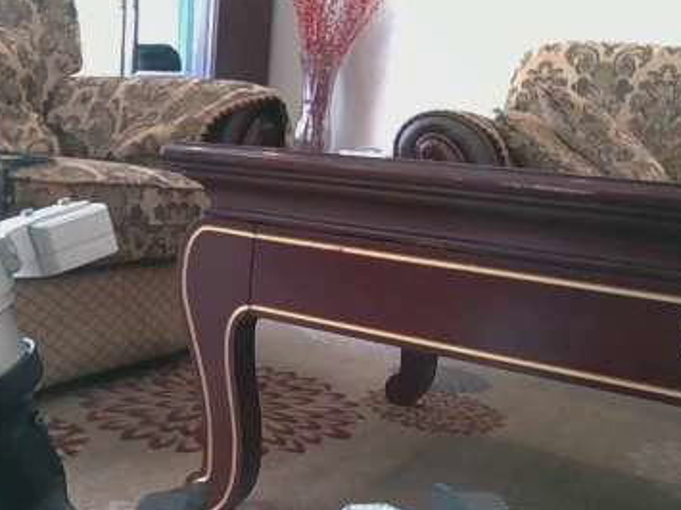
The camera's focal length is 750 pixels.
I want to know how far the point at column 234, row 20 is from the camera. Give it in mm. 3086 mm
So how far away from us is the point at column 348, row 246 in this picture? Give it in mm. 875 mm
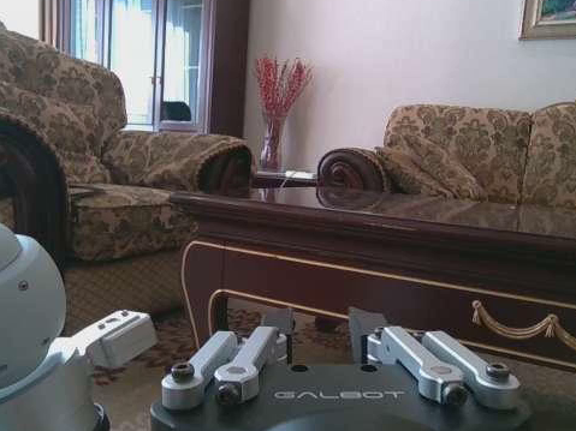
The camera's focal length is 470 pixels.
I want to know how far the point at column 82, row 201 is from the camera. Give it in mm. 1273 mm
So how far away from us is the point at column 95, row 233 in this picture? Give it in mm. 1267 mm
